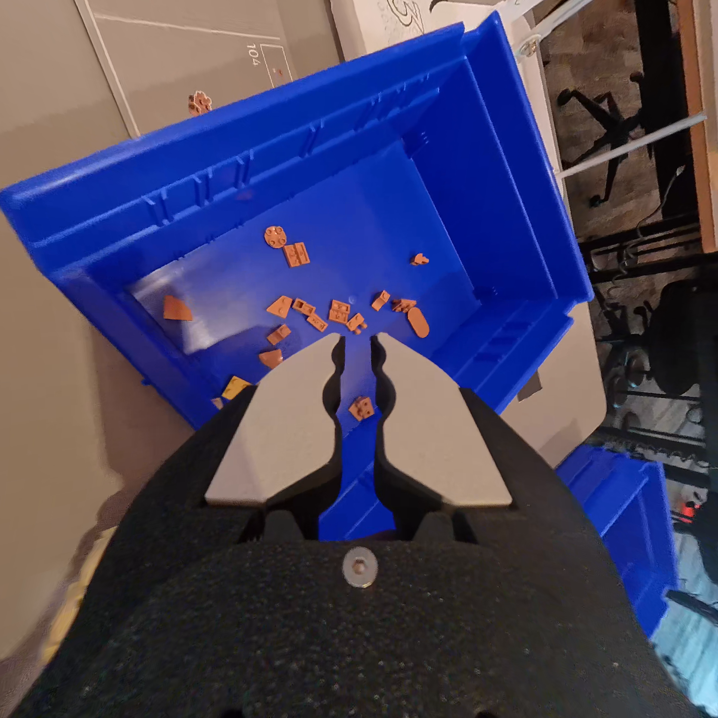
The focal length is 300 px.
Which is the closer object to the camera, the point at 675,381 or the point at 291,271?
the point at 291,271

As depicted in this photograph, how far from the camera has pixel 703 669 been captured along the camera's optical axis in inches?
120.85

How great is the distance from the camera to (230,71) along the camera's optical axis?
0.211 meters

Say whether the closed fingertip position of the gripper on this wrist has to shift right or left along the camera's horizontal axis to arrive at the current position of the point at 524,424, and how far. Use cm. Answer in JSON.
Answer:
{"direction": "right", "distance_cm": 21.1}

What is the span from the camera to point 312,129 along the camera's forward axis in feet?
0.541

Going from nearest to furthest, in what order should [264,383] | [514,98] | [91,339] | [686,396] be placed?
[264,383] → [91,339] → [514,98] → [686,396]

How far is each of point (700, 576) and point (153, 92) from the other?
4.782 m

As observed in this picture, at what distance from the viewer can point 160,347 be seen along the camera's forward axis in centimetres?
15.9

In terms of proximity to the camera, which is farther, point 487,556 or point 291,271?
point 291,271

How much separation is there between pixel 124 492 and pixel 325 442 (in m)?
0.195

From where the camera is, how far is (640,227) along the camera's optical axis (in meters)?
1.346

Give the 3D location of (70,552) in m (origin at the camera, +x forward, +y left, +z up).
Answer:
(0.182, 0.174, -0.117)

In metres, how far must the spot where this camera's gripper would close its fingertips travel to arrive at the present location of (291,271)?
0.121

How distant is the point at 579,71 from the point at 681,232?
4.130 feet

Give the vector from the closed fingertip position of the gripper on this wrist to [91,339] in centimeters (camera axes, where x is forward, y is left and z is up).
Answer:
(3.9, 16.3, 0.2)

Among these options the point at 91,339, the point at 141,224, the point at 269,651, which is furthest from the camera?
the point at 91,339

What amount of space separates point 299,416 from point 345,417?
0.598ft

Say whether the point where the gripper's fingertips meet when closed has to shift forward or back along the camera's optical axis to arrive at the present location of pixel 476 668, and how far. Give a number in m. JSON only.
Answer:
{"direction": "back", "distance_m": 0.104}

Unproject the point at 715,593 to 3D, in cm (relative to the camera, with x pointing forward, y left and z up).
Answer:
(285.0, -337.4, -222.0)

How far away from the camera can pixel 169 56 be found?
0.194 m

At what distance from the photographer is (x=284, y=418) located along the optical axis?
0.083 m

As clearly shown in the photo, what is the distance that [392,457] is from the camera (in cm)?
7.3

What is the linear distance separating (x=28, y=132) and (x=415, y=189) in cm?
26.8

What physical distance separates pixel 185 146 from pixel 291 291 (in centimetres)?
12.2

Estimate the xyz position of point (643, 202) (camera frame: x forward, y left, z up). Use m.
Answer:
(2.226, -2.099, 1.154)

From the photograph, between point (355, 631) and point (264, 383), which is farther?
point (264, 383)

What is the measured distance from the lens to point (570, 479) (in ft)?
1.289
